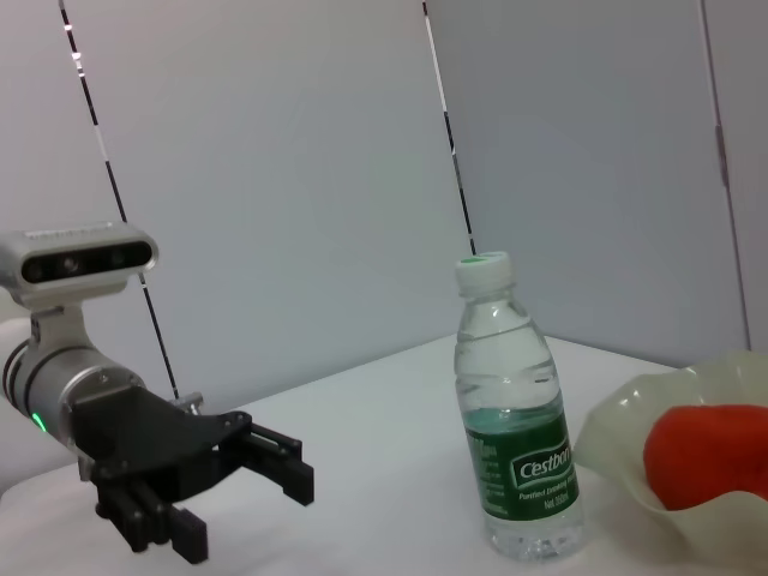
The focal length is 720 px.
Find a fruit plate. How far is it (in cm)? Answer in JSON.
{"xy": [724, 528], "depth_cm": 35.2}
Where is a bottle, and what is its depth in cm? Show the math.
Pixel: (508, 384)
Edges: (462, 416), (560, 398)
Apparent size = sqrt((560 - 462)**2 + (416 - 398)**2) = 100 px
Actual size ~ 5.6 cm
Depth = focal length * actual size / apparent size = 720 * 5.6 / 100 = 40.3 cm
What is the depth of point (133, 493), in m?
0.350
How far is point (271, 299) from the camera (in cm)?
87.2
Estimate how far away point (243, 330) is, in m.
0.864
